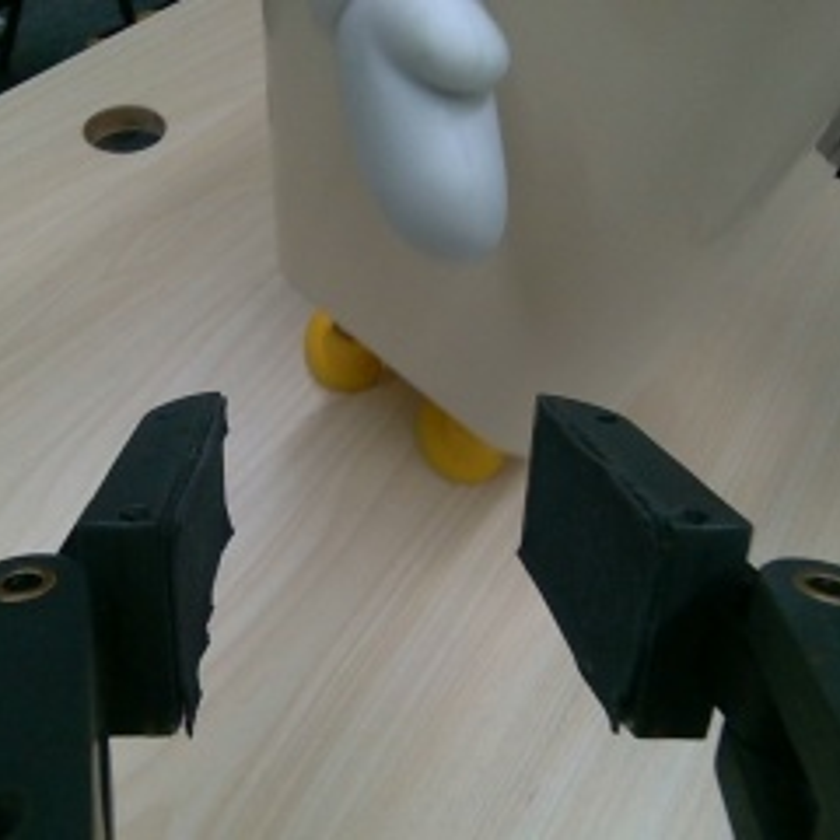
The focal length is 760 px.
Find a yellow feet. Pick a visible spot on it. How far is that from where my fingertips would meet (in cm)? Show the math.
Where the fingertips would meet: pixel (383, 463), depth ~ 11.2 cm
Yellow feet: pixel (344, 365), depth ~ 33.5 cm
Forward = object depth - fingertip depth = 33.5 - 11.2 = 22.3 cm
Right of the fingertips ~ 0.4 cm
Down from the fingertips ~ -3.0 cm
Straight-line distance = sqrt(forward**2 + right**2 + down**2) = sqrt(22.3**2 + 0.4**2 + (-3.0)**2) = 22.5 cm
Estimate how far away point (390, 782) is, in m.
0.251
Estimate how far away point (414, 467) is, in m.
0.323
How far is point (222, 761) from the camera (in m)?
0.252
